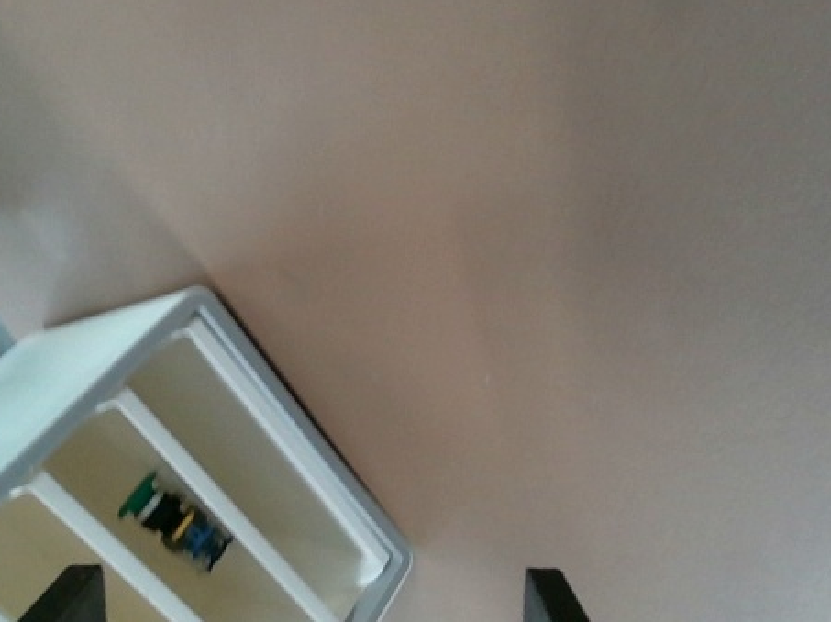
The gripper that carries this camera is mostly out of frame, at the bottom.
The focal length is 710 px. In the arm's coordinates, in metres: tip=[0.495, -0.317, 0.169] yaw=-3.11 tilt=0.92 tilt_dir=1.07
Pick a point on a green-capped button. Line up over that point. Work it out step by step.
Green-capped button: at (166, 518)
Spot straight below the gripper: (590, 203)
Error right in the picture ≈ -0.208 m
Error up in the picture ≈ -0.298 m
Picture right, in the arm's axes = (cos(yaw), sin(yaw)) = (cos(-3.11), sin(-3.11)) = (-1.000, -0.032)
Picture up, in the arm's axes = (-sin(yaw), cos(yaw)) = (0.032, -1.000)
Move = error right × picture right + error up × picture up = -0.208 × (-1.000, -0.032) + (-0.298) × (0.032, -1.000) = (0.198, 0.305) m
Target = tip + move = (0.495, -0.317) + (0.198, 0.305) = (0.693, -0.012) m
Distance to move = √(0.198² + 0.305²) = 0.364 m
Already lined up (within 0.02 m)? 0.364 ≥ 0.02, so no
